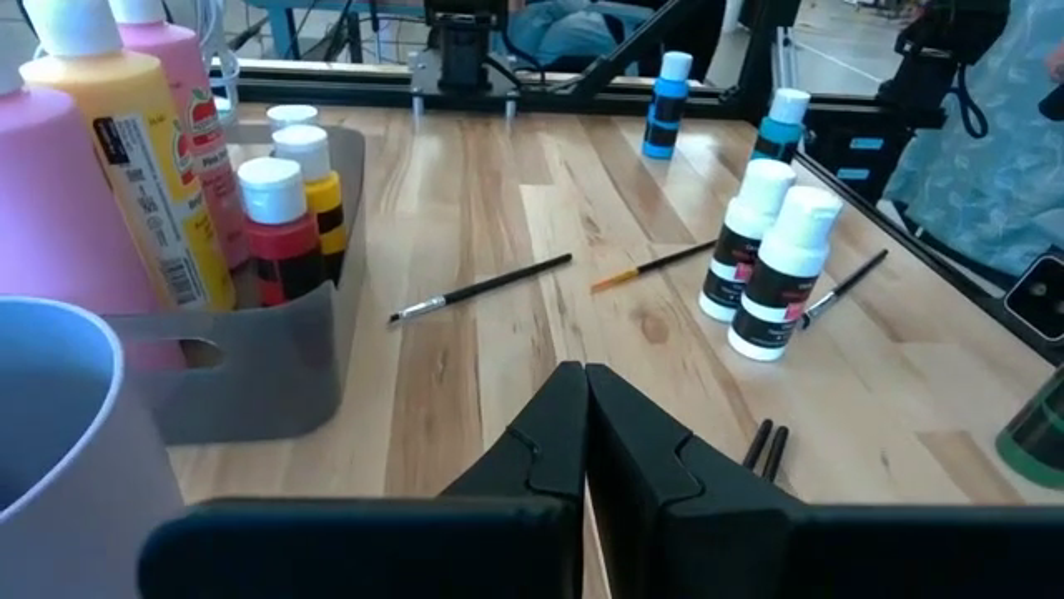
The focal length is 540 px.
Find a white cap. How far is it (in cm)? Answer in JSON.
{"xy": [271, 180], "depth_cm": 23.4}
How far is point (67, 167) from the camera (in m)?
0.188
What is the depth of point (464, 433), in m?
0.261
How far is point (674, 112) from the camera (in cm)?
53.8
